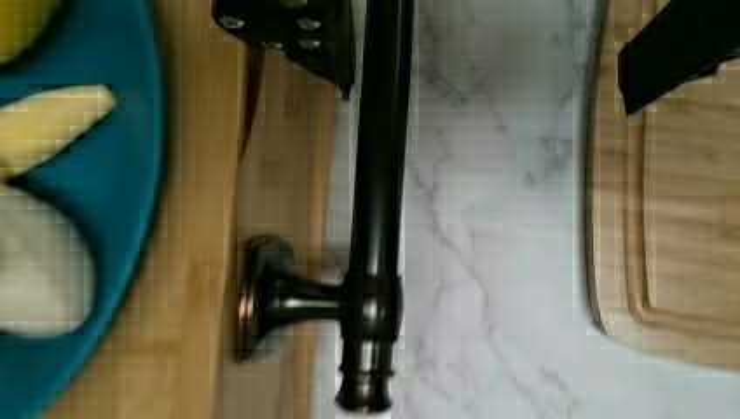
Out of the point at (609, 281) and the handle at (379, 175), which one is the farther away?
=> It's the point at (609, 281).
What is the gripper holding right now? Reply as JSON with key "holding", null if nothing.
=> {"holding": null}
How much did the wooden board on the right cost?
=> Can't tell from a photo.
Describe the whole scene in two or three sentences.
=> A dark metal bar handle is mounted on the edge of a wooden surface at left, where a blue plate holds yellow and whitish items. To the right is a white marble-look surface with grey veins and a light wooden board with a groove near its edge. Two black gripper fingers reach in from the top, spread apart.
